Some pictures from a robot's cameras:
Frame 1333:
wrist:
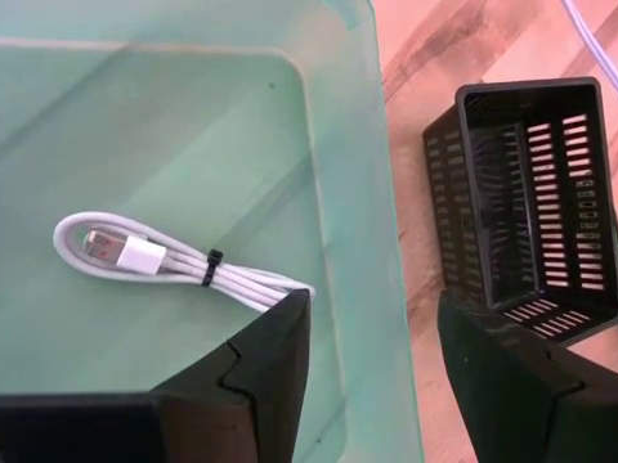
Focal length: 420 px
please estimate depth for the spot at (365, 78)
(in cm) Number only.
24
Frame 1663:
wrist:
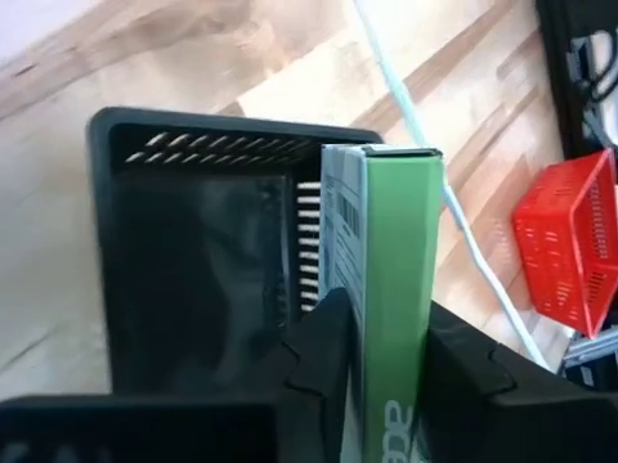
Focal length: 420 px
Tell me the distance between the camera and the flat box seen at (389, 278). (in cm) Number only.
7
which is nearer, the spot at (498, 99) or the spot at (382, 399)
spot at (382, 399)
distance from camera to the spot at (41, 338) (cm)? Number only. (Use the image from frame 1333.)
19
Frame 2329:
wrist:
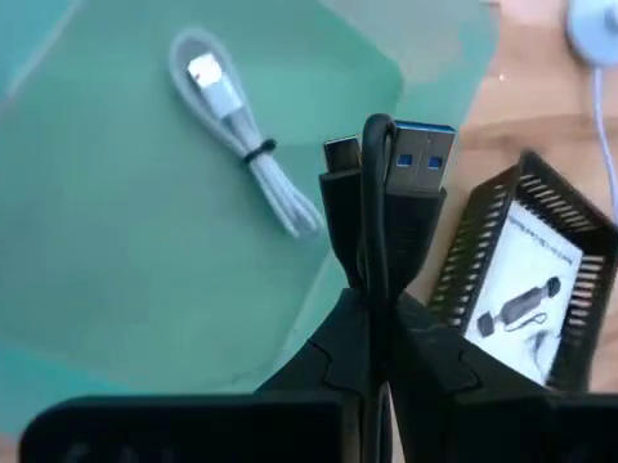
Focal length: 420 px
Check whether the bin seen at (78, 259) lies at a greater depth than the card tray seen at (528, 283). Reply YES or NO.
NO
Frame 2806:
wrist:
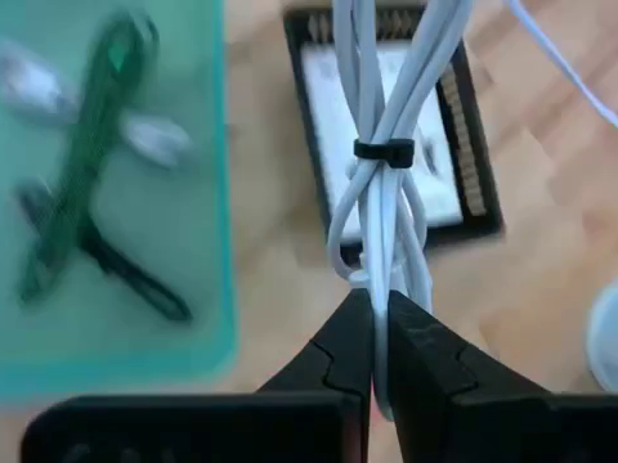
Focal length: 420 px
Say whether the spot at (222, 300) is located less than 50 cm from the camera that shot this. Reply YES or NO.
YES
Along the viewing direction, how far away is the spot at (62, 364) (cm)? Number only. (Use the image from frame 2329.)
19
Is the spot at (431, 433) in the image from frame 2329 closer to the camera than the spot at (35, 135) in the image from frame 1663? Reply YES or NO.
YES
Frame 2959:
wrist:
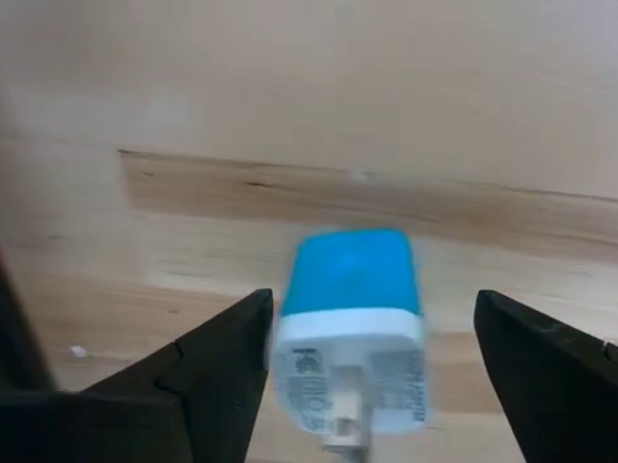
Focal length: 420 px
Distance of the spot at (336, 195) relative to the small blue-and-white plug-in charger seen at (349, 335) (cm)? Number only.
4
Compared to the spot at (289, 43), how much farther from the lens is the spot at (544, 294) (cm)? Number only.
3
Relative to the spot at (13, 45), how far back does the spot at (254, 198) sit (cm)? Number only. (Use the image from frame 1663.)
6
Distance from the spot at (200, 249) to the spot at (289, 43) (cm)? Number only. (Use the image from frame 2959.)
6
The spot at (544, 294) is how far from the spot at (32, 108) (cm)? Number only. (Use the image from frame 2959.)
15
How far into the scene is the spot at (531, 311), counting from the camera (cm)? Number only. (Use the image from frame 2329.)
26
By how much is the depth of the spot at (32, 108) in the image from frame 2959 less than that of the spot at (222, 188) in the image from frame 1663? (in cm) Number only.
8
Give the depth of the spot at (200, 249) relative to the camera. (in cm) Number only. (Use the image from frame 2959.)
13
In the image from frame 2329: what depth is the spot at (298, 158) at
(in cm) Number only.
24
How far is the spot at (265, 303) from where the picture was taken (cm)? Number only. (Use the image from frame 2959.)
10
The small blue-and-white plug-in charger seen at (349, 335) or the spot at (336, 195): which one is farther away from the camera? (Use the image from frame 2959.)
spot at (336, 195)
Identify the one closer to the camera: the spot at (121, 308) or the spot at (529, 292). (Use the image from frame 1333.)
spot at (121, 308)
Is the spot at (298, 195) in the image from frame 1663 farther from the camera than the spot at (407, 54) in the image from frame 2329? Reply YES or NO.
NO
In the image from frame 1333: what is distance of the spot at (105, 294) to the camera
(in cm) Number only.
20
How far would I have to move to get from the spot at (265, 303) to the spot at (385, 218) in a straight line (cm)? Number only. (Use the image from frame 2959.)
4
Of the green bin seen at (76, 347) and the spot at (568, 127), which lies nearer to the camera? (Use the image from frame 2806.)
green bin seen at (76, 347)
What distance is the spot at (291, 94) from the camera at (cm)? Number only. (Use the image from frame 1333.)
23
